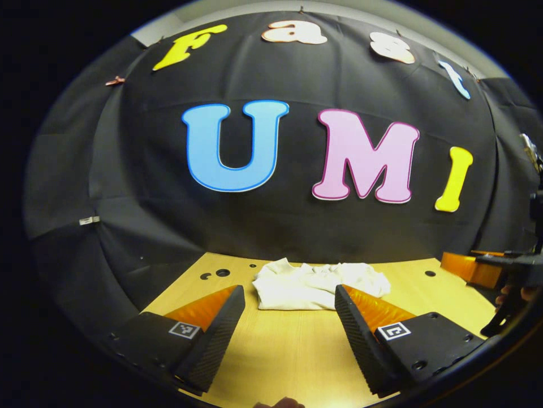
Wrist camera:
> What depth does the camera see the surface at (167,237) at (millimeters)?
The surface at (167,237) sits about 691 mm away.
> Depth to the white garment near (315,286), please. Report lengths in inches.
Approximately 19.7 in.
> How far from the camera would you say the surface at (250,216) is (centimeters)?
Its depth is about 60.7 cm.
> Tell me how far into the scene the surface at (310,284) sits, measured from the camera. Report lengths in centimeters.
Depth: 51.2 cm.
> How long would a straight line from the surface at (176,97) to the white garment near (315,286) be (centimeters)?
About 87.4 cm apart.
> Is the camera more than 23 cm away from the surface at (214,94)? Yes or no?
Yes.
